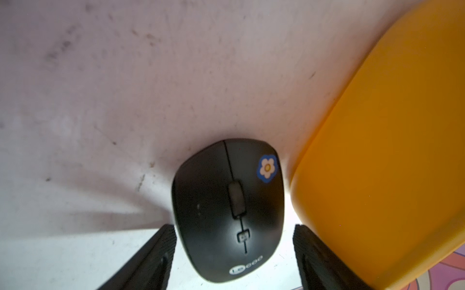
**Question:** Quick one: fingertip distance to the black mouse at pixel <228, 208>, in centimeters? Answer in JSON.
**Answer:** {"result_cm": 3.1}

